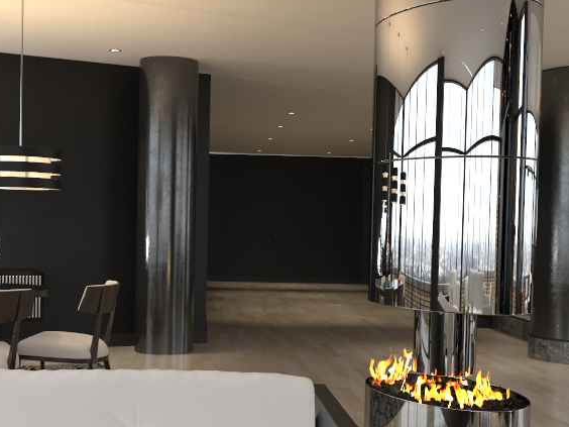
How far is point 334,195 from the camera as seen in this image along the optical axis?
19310 mm

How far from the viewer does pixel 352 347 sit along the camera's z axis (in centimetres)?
898

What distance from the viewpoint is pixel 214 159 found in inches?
751

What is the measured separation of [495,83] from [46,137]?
578 cm

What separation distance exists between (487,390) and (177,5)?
152 inches

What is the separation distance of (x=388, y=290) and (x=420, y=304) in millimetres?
197

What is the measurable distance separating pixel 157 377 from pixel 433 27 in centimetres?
183

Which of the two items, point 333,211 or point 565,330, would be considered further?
point 333,211

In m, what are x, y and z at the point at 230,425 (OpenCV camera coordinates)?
(-0.14, 0.56, 2.34)

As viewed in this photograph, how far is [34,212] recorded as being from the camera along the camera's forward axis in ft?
27.0

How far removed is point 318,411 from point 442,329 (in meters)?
1.40

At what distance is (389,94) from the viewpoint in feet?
12.1

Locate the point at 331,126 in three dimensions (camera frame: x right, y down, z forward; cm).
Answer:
(71, -131, 1361)

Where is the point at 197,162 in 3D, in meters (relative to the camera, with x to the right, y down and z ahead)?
(-0.88, -0.52, 9.00)

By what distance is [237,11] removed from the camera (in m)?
6.44

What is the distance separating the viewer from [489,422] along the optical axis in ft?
11.0

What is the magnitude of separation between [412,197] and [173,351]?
5038 millimetres

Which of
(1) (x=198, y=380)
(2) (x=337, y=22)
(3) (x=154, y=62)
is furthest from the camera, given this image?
(3) (x=154, y=62)

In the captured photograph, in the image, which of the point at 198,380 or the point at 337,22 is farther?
the point at 337,22

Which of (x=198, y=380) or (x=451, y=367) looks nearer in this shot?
(x=198, y=380)

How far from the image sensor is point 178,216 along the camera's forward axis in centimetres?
818

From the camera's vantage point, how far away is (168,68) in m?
8.15

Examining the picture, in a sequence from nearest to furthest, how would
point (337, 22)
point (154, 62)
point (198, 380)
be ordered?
point (198, 380) → point (337, 22) → point (154, 62)
